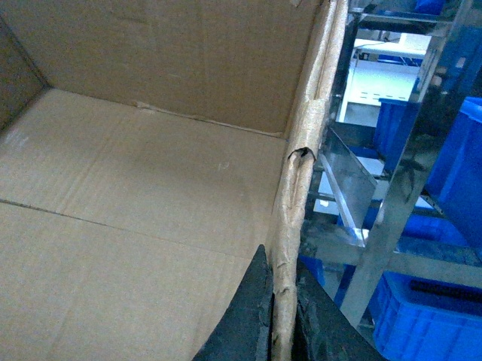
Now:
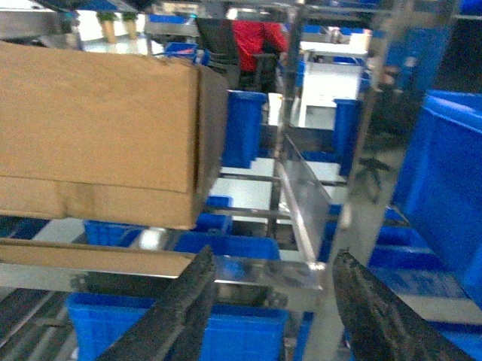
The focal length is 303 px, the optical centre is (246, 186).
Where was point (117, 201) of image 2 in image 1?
hidden
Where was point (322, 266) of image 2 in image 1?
[366, 232]
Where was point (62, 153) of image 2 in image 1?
hidden
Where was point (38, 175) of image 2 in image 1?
hidden
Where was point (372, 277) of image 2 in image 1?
on the gripper
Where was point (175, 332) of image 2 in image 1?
on the gripper
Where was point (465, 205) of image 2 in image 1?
out of view
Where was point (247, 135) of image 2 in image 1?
hidden
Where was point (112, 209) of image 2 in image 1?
hidden
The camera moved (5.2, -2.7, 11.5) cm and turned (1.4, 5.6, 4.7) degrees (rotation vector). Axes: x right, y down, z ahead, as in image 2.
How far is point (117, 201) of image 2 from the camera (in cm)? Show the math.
In image 1: hidden, so can't triangulate
Estimated depth ≈ 35.2 cm
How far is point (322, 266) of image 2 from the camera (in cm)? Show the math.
In image 1: (366, 232)
Lens distortion: small
Without the rotation = (366, 232) rotated by (-1.4, -5.6, -4.7) degrees = (337, 229)
Shift in y = 229 − 266 = -37 px
Pixels from centre = 229 − 186 = 43 px
Depth = (focal length × move down − pixels from centre × move ahead) ÷ shift = (303 × (-2.7) − 43 × 11.5) ÷ (-37) = (-818.1 − 494.5) ÷ (-37) = -1312.6 ÷ (-37) = 35.5 cm
